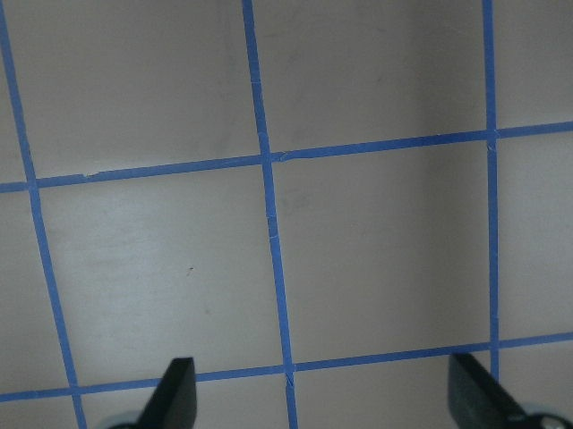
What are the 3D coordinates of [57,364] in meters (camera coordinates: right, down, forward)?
(-0.261, 0.170, 0.470)

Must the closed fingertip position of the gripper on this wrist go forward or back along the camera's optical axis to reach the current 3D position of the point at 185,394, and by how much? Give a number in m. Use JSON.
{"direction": "back", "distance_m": 0.028}

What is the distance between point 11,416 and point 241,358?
279 mm

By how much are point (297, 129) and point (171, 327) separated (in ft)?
0.854

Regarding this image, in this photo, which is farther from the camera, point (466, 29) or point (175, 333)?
point (175, 333)

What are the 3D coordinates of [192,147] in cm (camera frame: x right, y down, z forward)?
(-10.0, -6.9, 43.3)

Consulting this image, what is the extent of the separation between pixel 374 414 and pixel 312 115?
35.4 cm

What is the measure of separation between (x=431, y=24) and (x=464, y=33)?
3.5 centimetres

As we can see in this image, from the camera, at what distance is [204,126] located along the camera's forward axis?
43.0 centimetres

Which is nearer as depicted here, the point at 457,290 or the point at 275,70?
the point at 275,70

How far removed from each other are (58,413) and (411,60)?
1.824ft

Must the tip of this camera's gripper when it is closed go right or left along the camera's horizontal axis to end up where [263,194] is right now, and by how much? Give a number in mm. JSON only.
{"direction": "left", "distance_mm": 38}

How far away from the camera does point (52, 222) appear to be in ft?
1.451

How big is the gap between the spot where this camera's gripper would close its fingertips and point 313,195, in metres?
0.297

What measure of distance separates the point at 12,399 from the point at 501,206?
1.955 ft

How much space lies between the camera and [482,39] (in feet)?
1.385

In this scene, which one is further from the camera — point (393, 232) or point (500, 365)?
point (500, 365)

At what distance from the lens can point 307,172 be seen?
1.447 feet

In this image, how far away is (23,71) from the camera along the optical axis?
415 millimetres

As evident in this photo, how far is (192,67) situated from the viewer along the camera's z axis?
1.376 feet

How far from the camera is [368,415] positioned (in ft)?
1.618

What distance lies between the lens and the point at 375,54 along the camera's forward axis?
0.422 m

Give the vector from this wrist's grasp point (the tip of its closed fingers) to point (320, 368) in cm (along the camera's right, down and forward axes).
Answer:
(2.6, 12.1, 32.1)

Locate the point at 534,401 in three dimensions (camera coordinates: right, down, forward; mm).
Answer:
(295, 225, 496)

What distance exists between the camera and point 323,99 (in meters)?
0.428
